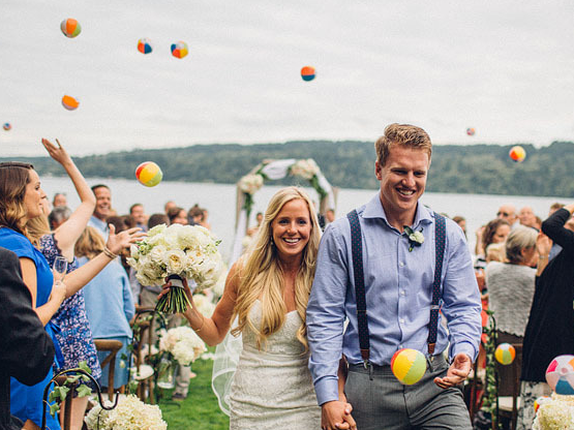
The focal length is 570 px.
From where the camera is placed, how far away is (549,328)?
4484 millimetres

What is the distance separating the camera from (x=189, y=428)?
676 centimetres

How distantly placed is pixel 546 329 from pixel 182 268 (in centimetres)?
305

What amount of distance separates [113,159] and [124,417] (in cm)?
3068

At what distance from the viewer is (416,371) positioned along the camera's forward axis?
8.77 ft

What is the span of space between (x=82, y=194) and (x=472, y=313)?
254cm

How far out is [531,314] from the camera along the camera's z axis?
15.5 feet

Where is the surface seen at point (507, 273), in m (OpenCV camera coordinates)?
(2.22, 0.59, 5.61)

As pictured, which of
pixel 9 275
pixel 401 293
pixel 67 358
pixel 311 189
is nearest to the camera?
pixel 9 275

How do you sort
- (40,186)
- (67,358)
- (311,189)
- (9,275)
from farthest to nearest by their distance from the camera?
(311,189), (67,358), (40,186), (9,275)

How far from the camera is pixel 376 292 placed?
116 inches

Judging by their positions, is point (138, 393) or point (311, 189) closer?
point (138, 393)

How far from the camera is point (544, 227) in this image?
4454 mm

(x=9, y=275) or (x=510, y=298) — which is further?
(x=510, y=298)

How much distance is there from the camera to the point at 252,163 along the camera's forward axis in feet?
147

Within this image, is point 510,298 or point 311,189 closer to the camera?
point 510,298

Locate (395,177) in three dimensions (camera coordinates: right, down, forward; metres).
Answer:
(0.57, -0.20, 2.94)

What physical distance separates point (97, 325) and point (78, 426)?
1043 mm

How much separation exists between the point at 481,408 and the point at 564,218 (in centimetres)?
233

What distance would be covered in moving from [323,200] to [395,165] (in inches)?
512

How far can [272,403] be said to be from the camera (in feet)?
10.3

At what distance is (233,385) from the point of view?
11.1 ft

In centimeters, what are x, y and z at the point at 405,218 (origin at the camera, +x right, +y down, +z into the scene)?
(65, 2, 308)
